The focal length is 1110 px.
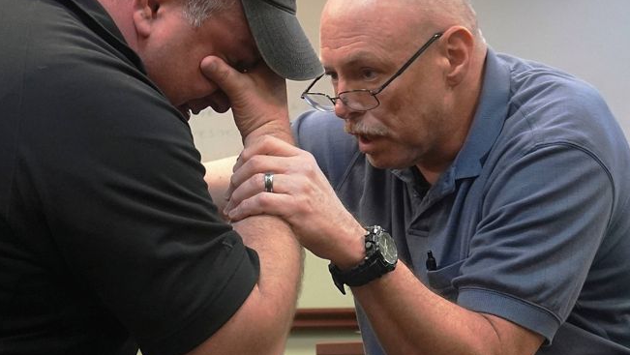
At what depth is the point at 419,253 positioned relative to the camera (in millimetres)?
1846

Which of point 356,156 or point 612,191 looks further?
point 356,156

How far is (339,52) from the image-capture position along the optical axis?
6.13 feet

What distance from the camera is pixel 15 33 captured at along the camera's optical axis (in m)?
1.16

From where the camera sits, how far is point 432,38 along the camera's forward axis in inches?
73.2

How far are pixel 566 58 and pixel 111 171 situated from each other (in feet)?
12.3

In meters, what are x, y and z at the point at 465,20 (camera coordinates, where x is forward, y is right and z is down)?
(1.89, 0.25, -0.26)

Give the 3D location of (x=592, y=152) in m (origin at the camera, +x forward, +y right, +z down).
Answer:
(1.70, 0.41, -0.04)

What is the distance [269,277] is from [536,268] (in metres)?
0.51

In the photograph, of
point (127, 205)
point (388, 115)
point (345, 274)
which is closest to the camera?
point (127, 205)

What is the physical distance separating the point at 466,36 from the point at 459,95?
0.10 meters

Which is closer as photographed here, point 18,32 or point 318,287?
point 18,32

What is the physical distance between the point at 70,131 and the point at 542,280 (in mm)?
781

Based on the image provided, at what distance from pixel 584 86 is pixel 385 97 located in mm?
310

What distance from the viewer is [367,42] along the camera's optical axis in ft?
6.07

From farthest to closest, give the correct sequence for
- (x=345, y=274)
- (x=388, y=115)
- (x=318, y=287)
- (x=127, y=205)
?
(x=318, y=287)
(x=388, y=115)
(x=345, y=274)
(x=127, y=205)

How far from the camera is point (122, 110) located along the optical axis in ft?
3.71

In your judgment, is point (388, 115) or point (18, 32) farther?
point (388, 115)

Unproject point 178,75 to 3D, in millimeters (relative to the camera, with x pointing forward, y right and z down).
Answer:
(1396, -172, -129)

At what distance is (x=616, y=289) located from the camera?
68.9 inches

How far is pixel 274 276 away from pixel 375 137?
64cm

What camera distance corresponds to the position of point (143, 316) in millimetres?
1133

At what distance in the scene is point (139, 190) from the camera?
1122mm
